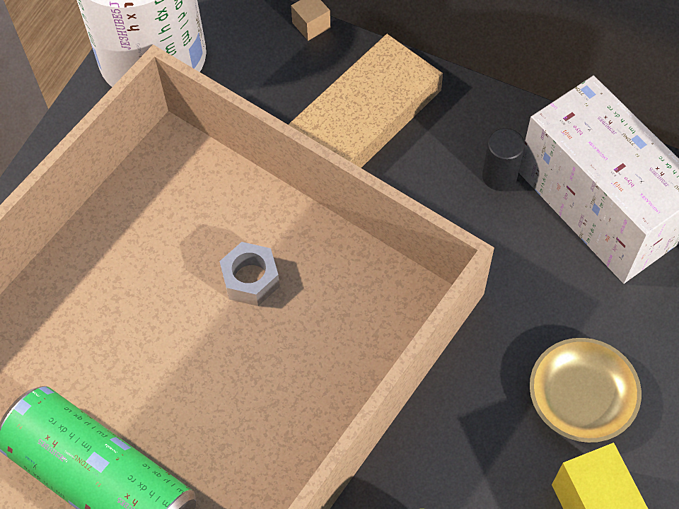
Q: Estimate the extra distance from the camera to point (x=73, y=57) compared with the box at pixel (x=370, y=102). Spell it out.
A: one hundred sixteen centimetres
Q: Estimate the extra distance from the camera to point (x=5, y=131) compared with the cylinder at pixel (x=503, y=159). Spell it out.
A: fifty centimetres
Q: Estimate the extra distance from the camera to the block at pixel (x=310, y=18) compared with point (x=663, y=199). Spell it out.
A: fourteen centimetres
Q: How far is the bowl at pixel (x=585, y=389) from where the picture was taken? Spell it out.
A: eighty-four centimetres
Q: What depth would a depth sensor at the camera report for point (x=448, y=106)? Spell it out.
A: ninety-five centimetres
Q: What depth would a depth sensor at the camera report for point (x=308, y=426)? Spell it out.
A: eighty-three centimetres
